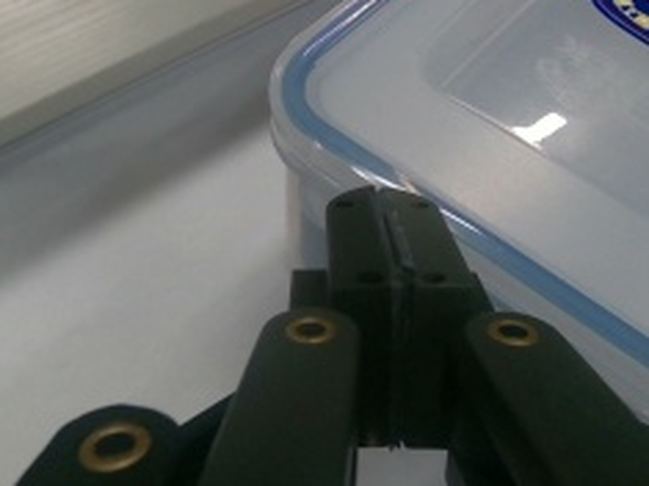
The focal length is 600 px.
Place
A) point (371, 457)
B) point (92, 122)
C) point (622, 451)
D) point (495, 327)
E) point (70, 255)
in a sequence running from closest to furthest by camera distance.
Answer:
1. point (622, 451)
2. point (495, 327)
3. point (371, 457)
4. point (70, 255)
5. point (92, 122)

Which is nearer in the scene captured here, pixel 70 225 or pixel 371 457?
pixel 371 457

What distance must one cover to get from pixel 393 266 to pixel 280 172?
106mm

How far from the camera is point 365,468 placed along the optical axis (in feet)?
0.482

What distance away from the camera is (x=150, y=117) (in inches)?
7.80

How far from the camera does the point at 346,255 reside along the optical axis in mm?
95

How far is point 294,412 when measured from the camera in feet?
0.210

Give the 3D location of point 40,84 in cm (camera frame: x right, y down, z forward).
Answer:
(-8.5, -4.8, 18.2)

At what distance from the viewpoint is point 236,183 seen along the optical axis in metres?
0.188

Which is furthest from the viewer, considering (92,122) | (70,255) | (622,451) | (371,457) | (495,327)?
(92,122)

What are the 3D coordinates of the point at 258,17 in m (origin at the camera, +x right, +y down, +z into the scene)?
(-0.024, -0.081, 0.217)

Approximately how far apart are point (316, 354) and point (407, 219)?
43 millimetres

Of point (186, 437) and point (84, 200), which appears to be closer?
point (186, 437)

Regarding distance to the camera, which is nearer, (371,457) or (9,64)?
(371,457)

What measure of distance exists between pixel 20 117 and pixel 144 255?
5.6 centimetres

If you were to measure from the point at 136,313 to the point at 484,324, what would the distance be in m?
0.111

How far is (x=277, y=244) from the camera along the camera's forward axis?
178 millimetres

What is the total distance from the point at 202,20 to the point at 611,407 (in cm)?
18.2

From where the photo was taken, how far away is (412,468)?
0.148 m

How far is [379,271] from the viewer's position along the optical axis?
0.090 m

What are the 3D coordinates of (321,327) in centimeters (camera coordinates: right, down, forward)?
(0.0, 1.1, 8.1)

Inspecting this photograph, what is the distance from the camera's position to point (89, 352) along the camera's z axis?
0.156 m

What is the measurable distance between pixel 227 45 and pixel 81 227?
0.087m
